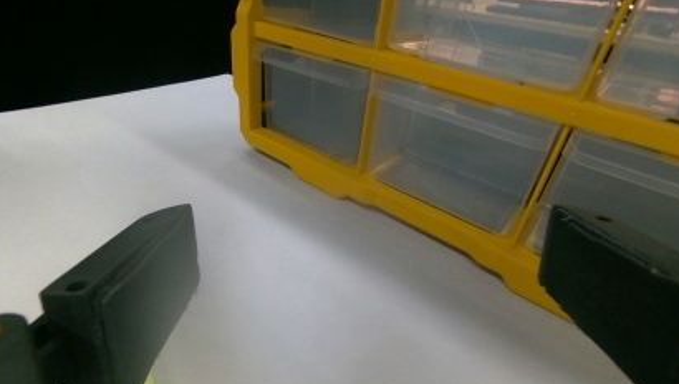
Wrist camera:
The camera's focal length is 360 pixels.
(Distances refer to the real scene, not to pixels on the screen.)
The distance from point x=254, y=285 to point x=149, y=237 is 15 centimetres.
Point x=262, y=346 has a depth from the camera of 18 centimetres.
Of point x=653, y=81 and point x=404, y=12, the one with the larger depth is point x=404, y=12.
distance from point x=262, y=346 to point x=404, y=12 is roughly 21 centimetres
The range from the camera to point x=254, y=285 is 21 centimetres.
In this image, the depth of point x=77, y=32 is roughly 52 centimetres.
